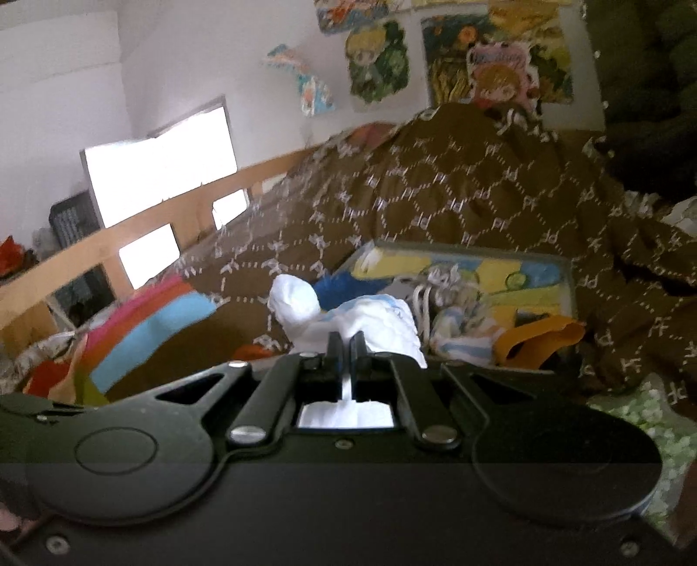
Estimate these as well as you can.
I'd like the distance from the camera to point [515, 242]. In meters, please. The camera is 0.541 meters from point [515, 242].
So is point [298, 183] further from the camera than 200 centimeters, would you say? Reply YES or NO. NO
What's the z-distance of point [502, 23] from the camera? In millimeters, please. Around 791 millimeters.
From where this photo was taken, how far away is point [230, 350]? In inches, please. That's 15.2 inches.
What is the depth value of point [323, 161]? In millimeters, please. Estimated at 957 millimeters.
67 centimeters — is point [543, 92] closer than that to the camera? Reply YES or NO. NO
